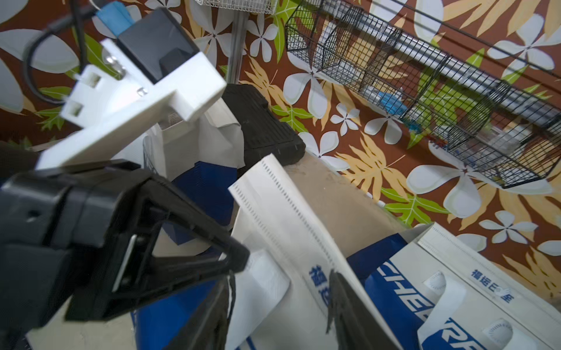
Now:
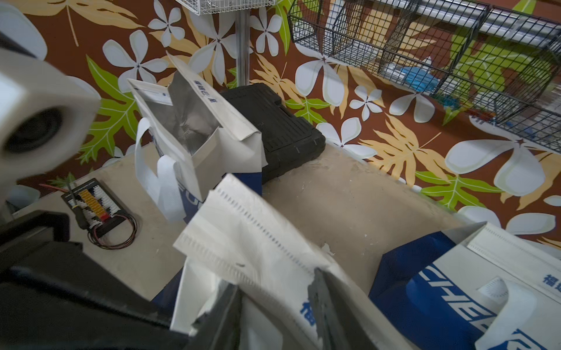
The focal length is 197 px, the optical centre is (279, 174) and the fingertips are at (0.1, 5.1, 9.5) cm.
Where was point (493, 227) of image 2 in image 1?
[438, 227]
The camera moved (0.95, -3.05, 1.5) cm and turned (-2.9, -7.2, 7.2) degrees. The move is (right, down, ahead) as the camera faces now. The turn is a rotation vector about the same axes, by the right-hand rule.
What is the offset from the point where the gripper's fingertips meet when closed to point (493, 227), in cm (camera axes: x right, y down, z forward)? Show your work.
Same point in image 1: (438, 227)
Lens distortion: small
Without the rotation = (438, 227) rotated by (2.9, 7.2, -7.2) degrees = (487, 198)
Disparity in y = 198 − 227 = -29 px
Pixels from centre = 198 − 174 = 24 px
Depth = (focal length × move down − pixels from centre × move ahead) ÷ disparity = (197 × (-3.05) − 24 × 1.5) ÷ (-29) = (-600.85 − 36) ÷ (-29) = -636.85 ÷ (-29) = 22.0 cm
Right of the camera ≈ 24.0 cm
Down from the camera ≈ 5.5 cm
Offset = (right, down, depth) − fingertips = (24.0, 5.5, 22.0) − (0.1, 5.1, 9.5) = (23.9, 0.4, 12.5) cm
Is that point where the fingertips would close? no
